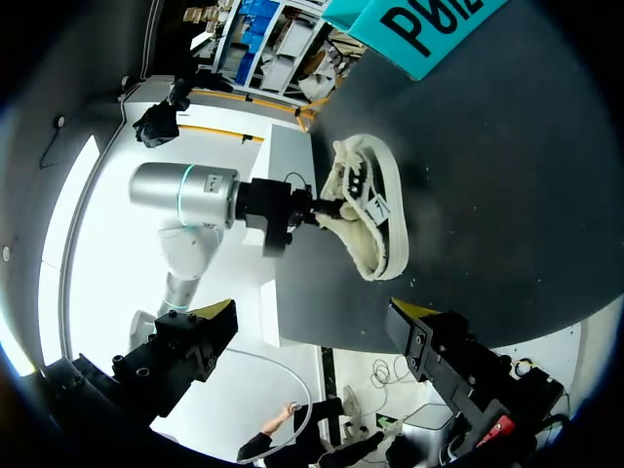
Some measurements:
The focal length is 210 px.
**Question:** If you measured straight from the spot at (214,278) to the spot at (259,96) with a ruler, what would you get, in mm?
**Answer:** 2100 millimeters

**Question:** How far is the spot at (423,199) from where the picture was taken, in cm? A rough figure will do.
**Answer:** 26 centimeters

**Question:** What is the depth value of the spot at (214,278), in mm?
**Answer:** 1444 millimeters

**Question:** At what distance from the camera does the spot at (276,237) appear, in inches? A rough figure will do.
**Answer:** 11 inches

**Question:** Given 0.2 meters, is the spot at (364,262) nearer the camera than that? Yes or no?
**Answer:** No

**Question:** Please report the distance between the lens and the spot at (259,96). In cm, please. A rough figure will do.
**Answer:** 205 centimeters

